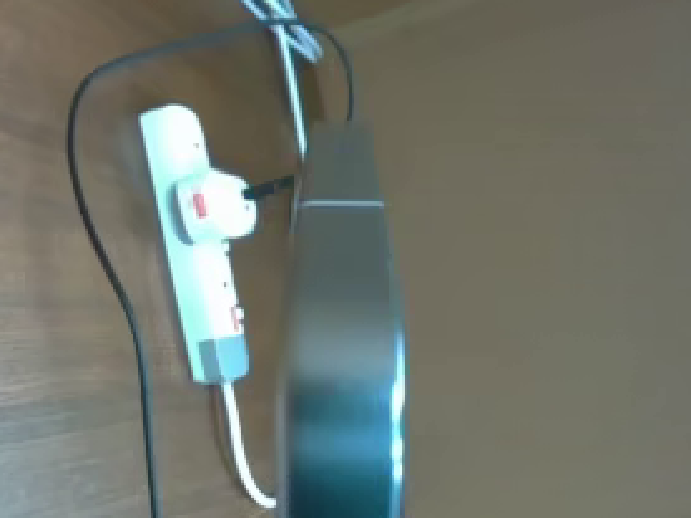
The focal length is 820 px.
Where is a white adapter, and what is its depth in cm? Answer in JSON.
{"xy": [202, 204], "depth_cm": 56.2}
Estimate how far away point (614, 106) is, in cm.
88.8
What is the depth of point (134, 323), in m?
0.53
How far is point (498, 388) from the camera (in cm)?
95.6
